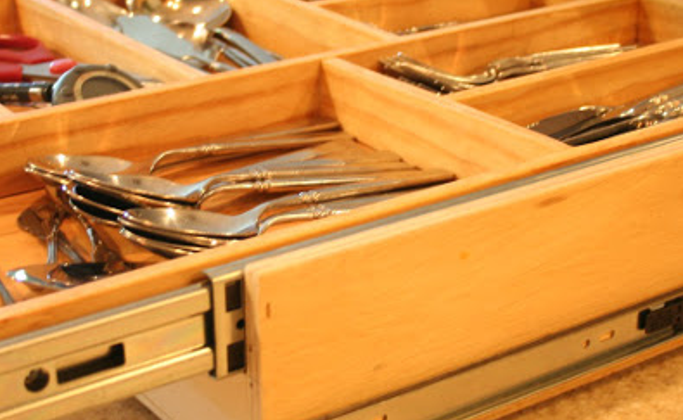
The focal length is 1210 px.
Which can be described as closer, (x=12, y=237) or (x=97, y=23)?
(x=12, y=237)

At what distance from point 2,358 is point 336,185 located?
1.00 ft

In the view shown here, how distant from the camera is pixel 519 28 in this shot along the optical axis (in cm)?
103

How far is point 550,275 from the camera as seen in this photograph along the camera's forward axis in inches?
26.2

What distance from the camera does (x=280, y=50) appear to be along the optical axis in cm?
110

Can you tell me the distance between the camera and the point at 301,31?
41.6 inches

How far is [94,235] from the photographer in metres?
0.73

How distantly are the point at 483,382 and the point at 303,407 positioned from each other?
0.12 meters

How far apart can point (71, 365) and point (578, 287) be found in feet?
0.97

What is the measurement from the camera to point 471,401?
0.67 meters

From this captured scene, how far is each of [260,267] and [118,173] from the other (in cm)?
23

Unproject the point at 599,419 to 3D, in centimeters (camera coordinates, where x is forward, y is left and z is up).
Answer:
(72, -15, -12)

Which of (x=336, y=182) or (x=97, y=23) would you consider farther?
(x=97, y=23)

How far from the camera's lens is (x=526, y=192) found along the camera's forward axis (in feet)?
2.12

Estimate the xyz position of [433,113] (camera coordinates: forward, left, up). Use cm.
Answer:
(80, -6, 6)

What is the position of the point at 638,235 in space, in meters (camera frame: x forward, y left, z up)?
(0.70, -0.17, -0.01)

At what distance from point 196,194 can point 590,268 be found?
24cm

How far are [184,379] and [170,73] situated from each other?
367mm

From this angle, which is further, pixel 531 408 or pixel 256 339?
pixel 531 408

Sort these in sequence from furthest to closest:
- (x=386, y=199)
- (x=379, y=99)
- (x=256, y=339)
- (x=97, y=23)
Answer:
(x=97, y=23) > (x=379, y=99) > (x=386, y=199) > (x=256, y=339)

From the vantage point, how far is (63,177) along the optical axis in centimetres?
76

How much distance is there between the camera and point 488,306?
0.65 metres

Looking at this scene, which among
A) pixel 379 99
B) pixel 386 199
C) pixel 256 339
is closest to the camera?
pixel 256 339
